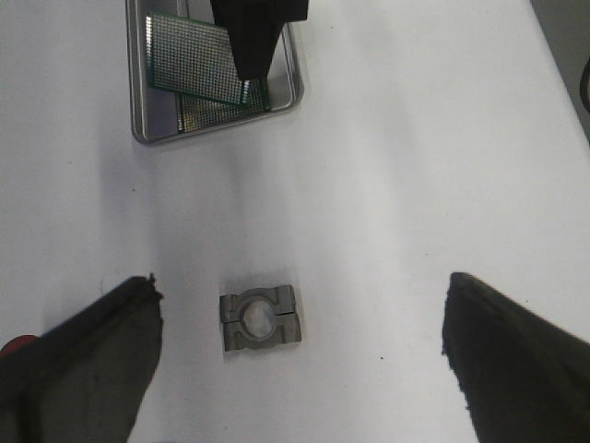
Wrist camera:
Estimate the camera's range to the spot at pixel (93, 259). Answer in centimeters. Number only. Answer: 34.7
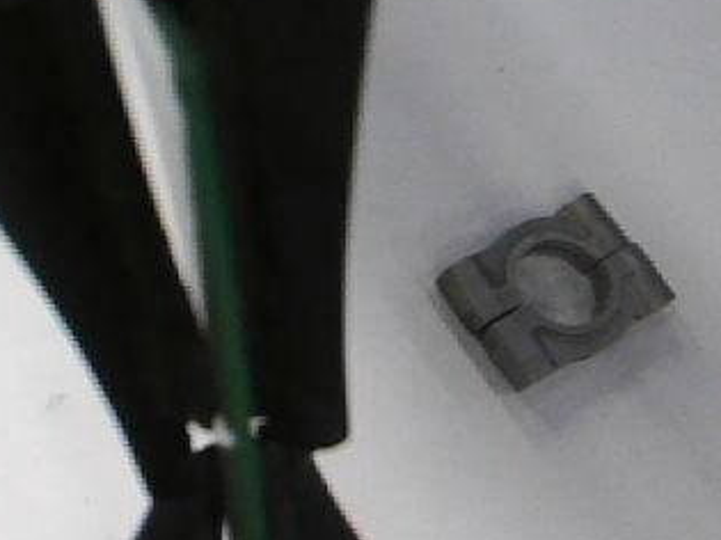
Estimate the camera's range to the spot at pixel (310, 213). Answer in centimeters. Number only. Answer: 7.7
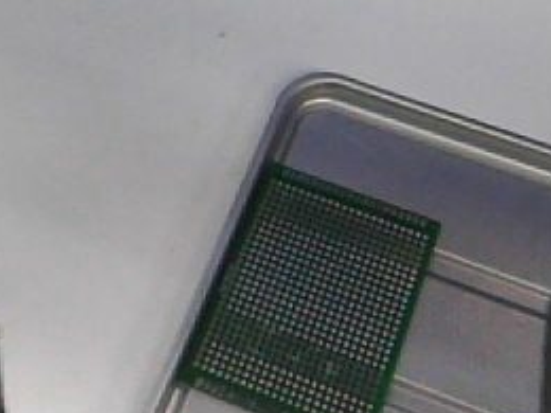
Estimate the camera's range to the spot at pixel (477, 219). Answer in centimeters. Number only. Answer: 33.4
